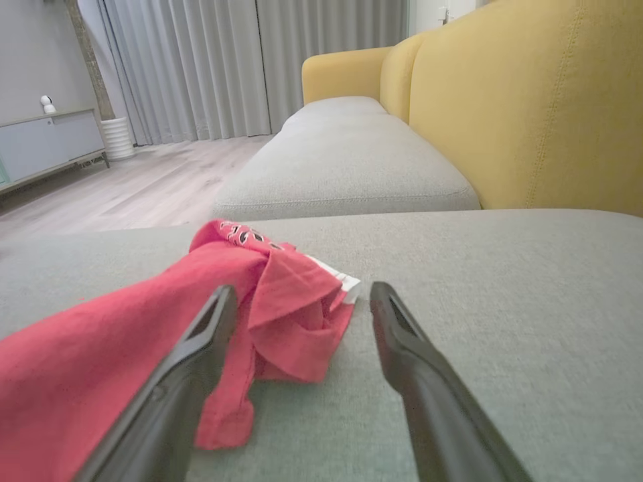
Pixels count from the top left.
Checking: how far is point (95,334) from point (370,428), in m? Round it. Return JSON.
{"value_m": 0.15}
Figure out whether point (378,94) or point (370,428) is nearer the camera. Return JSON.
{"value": "point (370,428)"}
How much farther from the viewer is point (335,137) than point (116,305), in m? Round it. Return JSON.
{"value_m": 0.90}
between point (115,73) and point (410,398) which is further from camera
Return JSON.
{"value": "point (115,73)"}
